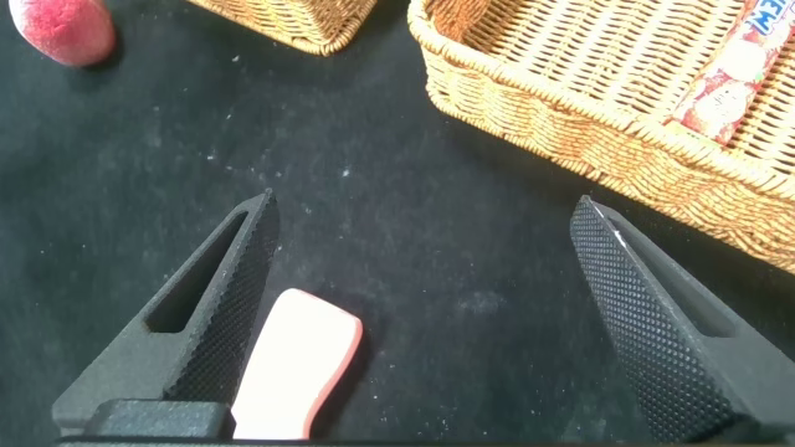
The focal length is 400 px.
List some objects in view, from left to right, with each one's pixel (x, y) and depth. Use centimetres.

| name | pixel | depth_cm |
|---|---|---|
| pink and white eraser | [71, 32] | 34.1 |
| pink and white eraser | [306, 343] | 22.8 |
| wicker basket | [589, 87] | 24.9 |
| candy wrapper | [716, 103] | 20.8 |

